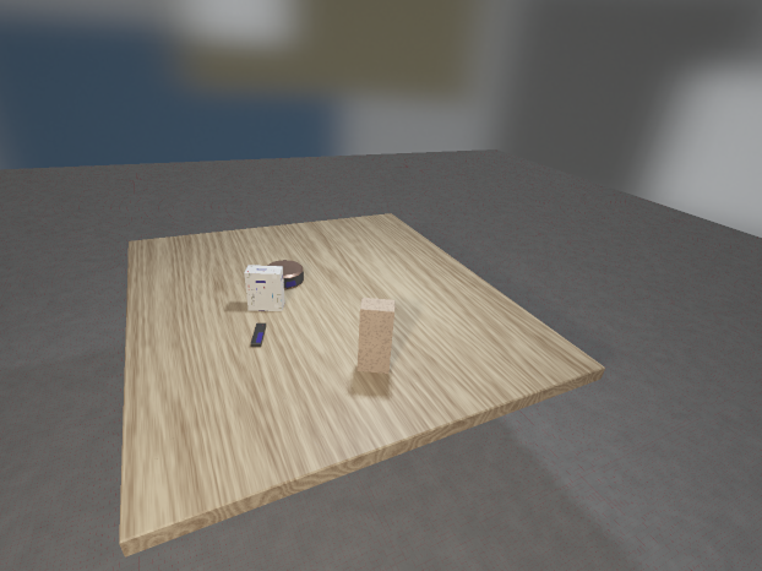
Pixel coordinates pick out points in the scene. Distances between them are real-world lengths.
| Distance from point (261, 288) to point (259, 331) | 9.4 centimeters |
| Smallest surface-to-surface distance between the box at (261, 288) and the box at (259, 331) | 5.3 centimeters |
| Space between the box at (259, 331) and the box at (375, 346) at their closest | 17.5 centimeters |
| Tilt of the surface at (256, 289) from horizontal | 90 degrees |
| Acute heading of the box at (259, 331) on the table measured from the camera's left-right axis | 85 degrees |
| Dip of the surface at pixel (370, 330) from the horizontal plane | 90 degrees |
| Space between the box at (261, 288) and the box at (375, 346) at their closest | 21.1 centimeters |
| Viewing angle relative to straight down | 61 degrees |
